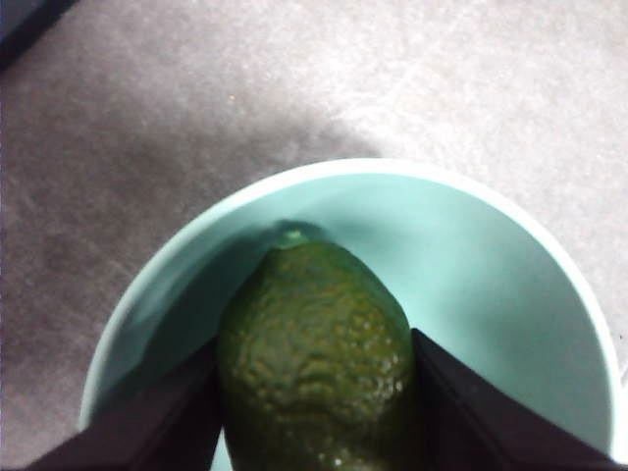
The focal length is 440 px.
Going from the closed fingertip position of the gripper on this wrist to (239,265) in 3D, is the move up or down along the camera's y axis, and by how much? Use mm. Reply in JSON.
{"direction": "up", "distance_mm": 22}

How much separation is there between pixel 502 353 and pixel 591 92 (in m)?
0.12

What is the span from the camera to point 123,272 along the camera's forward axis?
0.480 ft

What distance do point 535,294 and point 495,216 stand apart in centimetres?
2.8

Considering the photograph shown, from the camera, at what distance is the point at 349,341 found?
0.281ft

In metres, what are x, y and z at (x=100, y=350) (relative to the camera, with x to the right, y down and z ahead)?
(-0.045, 0.023, 0.092)

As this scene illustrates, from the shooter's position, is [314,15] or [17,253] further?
[314,15]

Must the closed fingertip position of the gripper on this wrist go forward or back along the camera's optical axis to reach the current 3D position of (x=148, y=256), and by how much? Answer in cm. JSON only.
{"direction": "forward", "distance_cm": 2.5}

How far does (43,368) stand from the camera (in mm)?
141

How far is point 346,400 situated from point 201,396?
1.32 inches

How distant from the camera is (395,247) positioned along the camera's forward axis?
0.480ft

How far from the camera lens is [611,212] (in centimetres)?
18.5

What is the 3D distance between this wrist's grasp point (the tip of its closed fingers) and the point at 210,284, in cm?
3.5

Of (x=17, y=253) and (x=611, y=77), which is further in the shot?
(x=611, y=77)

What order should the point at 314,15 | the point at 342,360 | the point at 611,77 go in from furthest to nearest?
the point at 611,77 > the point at 314,15 > the point at 342,360

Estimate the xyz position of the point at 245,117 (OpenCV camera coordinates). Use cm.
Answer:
(-2.6, -4.2, 15.6)

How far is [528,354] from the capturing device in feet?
0.43

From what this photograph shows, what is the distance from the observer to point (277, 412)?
0.268 feet

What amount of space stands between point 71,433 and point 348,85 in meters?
0.15

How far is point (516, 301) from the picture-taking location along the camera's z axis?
130 mm

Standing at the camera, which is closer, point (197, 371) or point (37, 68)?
point (197, 371)

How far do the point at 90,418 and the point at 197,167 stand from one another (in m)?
0.09

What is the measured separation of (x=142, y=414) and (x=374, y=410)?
42mm

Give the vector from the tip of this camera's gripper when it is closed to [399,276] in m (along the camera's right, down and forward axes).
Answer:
(0.026, -0.016, 0.031)

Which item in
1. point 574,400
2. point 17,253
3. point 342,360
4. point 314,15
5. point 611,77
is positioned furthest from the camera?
point 611,77

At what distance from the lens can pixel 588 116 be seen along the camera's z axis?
7.25 inches

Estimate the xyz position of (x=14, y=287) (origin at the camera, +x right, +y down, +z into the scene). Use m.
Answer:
(-0.096, 0.016, 0.140)
